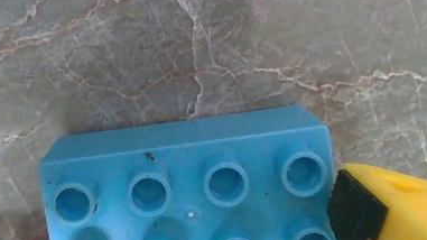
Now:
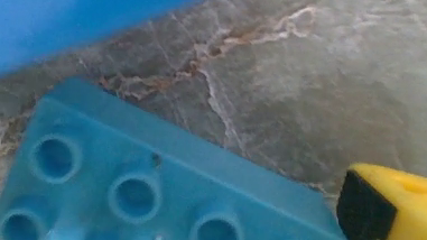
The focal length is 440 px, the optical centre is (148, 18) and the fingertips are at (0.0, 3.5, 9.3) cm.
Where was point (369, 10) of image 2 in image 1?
out of view
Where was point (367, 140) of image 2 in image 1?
[316, 27]
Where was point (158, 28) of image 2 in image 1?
out of view
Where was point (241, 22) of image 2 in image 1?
out of view
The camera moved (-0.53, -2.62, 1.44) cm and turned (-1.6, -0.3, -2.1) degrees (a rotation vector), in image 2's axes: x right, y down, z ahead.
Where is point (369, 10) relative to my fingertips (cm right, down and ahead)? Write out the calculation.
Same point in image 1: out of view, so can't triangulate
Depth by eye ≈ 9.4 cm
Right of the camera = (x - centre x) * depth / focal length = (369 - 148) * 9.4 / 440 = 4.7 cm
Down from the camera = (y - centre y) * depth / focal length = (10 - 18) * 9.4 / 440 = -0.2 cm
Offset = (right, down, depth) - fingertips = (4.7, -0.2, 9.4) - (0.0, 3.5, 9.3) = (4.7, -3.7, 0.1) cm
Would the fingertips close on that exact spot? no
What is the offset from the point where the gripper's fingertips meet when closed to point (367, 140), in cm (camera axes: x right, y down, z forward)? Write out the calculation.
Same point in image 1: (316, 27)
Lens distortion: small
Without the rotation = (316, 27) rotated by (1.6, 0.3, 2.1) degrees = (318, 21)
Shift in y = 21 - 140 = -119 px
Pixels from centre = 21 - 18 = 3 px
Depth = (focal length * move down - pixels from centre * move ahead) / shift = (440 * (-2.62) - 3 * 1.44) / (-119) = (-1152.8 - 4.32) / (-119) = -1157.12 / (-119) = 9.7 cm
Right of the camera = (x - centre x) * depth / focal length = (367 - 148) * 9.7 / 440 = 4.8 cm
Down from the camera = (y - centre y) * depth / focal length = (140 - 18) * 9.7 / 440 = 2.7 cm
Offset = (right, down, depth) - fingertips = (4.8, 2.7, 9.7) - (0.0, 3.5, 9.3) = (4.8, -0.8, 0.4) cm
Would the fingertips close on that exact spot? maybe
